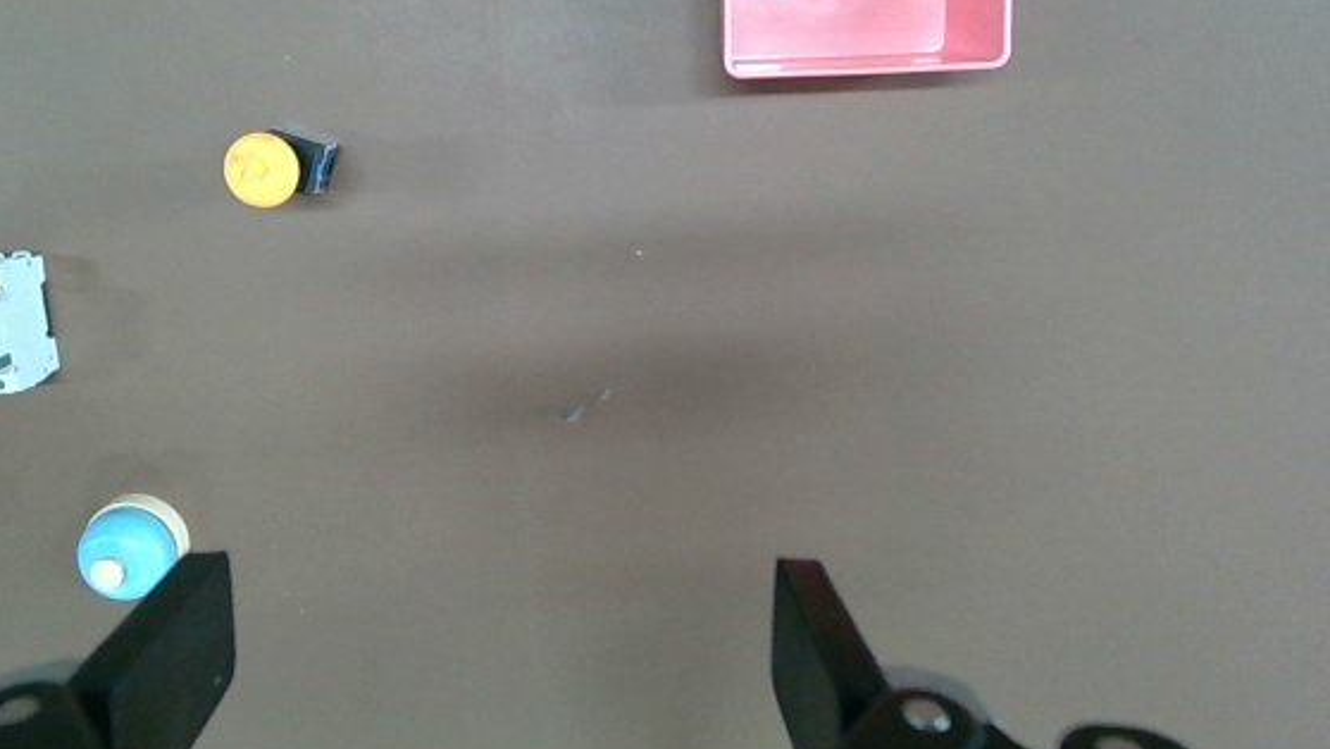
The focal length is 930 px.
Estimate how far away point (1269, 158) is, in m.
0.535
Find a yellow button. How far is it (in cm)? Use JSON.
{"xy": [263, 170], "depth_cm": 47.1}
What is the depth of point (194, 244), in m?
0.562
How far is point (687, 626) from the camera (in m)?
0.598
